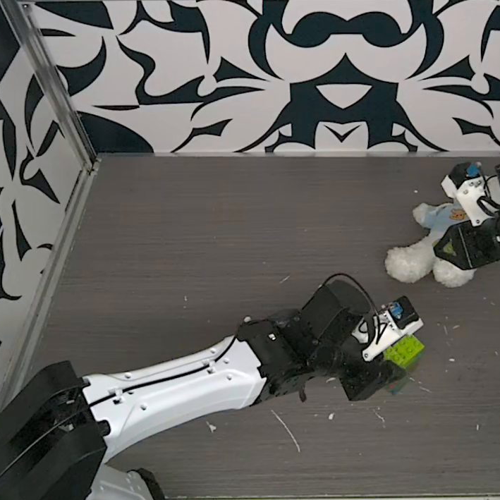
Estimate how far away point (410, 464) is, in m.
0.820
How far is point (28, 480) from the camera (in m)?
0.435
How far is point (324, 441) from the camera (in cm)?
84.1
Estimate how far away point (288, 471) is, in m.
0.815
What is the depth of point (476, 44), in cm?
106.6
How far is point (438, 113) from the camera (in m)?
1.196
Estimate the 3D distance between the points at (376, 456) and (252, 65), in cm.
76.4
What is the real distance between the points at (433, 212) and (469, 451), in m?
0.439
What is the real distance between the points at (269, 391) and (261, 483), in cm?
30.4
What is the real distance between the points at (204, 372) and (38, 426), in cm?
14.8
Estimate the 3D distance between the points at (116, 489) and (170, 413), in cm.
15.4
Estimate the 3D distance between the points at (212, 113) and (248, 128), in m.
0.089
